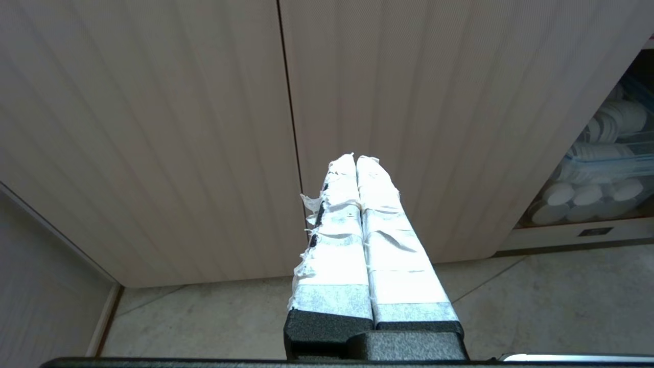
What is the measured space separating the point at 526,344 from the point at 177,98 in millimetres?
805

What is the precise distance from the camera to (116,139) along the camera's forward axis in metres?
0.432

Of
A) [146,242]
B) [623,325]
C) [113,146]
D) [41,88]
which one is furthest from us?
[623,325]

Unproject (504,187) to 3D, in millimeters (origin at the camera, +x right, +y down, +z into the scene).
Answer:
(306, -4, 575)

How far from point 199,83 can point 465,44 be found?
30.1 cm

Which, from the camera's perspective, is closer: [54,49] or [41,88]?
[54,49]

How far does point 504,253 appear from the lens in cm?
84.5

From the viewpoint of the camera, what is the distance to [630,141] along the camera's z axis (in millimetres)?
723

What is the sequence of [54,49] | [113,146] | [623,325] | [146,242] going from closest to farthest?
[54,49] → [113,146] → [146,242] → [623,325]

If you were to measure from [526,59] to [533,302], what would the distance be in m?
0.608

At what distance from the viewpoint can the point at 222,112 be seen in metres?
0.410

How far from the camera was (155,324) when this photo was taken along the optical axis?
76.2cm

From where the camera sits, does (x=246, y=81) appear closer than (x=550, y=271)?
Yes

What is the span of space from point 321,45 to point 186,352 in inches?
27.44

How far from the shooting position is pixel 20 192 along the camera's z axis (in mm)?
506

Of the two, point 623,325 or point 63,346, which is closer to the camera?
point 63,346

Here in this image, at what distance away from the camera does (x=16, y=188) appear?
50.0 cm

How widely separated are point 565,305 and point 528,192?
0.361 meters

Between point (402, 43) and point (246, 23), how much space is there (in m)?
0.164

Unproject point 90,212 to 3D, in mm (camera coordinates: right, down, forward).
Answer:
(-389, 37, 548)

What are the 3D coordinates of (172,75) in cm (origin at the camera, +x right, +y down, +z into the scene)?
(-17.0, -12.6, 36.8)

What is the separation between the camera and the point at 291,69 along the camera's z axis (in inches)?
14.70

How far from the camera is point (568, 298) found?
76.7cm
